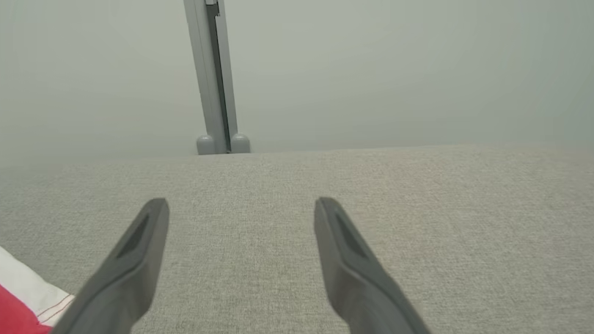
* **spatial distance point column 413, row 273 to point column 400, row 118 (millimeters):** 525
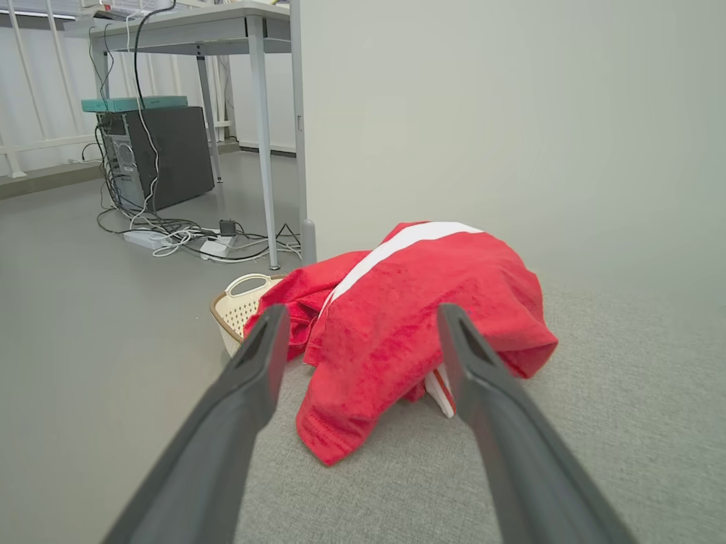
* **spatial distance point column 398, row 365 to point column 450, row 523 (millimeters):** 94
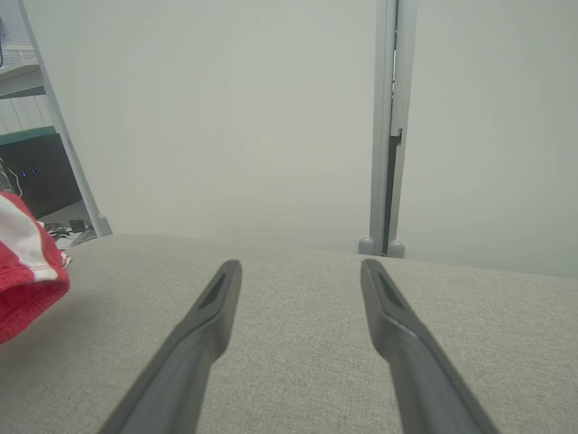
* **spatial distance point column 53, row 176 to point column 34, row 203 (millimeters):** 225
